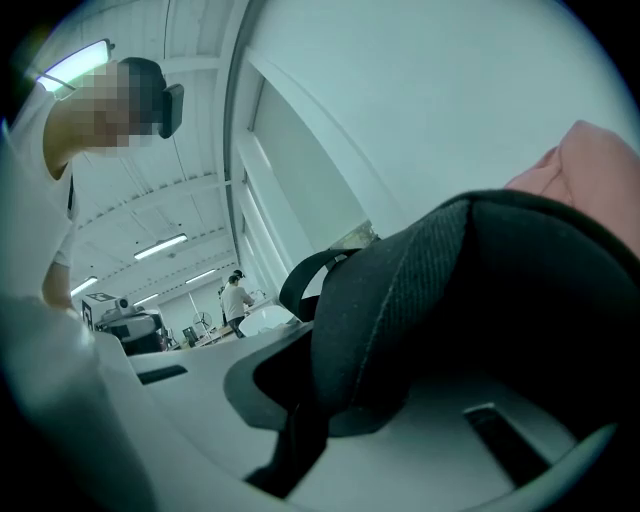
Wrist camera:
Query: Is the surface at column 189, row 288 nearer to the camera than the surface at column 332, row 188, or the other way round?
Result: The surface at column 332, row 188
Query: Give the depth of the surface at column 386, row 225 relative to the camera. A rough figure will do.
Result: 0.4 m
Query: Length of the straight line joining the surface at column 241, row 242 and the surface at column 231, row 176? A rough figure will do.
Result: 2.3 m
